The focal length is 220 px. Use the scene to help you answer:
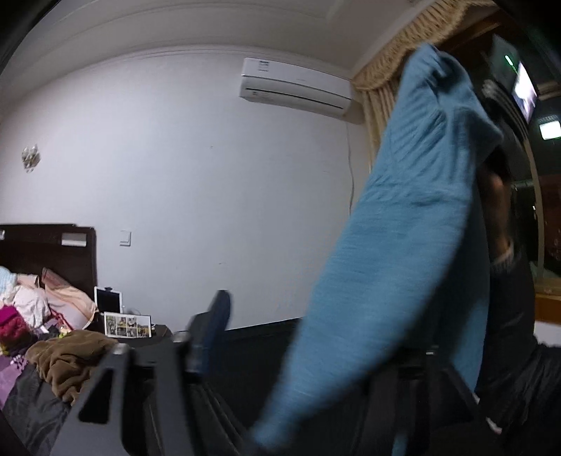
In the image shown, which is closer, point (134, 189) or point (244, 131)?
point (134, 189)

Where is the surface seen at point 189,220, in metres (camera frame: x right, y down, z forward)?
(-0.530, -0.113, 1.238)

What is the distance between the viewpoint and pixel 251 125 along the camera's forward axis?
134.5 cm

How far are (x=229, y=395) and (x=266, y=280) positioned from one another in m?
0.954

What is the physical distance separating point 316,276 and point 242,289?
19.97 inches

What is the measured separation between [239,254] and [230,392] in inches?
37.15

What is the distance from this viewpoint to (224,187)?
129.7 centimetres

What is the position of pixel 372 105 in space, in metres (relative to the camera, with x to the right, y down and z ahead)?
(0.776, -1.073, 1.370)

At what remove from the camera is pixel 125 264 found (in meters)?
1.116

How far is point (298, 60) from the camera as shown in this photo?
144.7cm

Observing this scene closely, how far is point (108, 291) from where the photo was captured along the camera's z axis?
92.7cm

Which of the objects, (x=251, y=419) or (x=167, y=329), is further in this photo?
(x=167, y=329)

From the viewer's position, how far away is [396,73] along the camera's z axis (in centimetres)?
114.1

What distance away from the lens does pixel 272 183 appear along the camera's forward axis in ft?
4.507

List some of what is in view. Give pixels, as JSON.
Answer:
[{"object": "dark sleeve", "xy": [508, 316]}]

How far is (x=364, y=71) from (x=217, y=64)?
4.091ft

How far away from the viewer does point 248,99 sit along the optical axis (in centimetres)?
134.6

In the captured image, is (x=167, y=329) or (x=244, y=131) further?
(x=244, y=131)
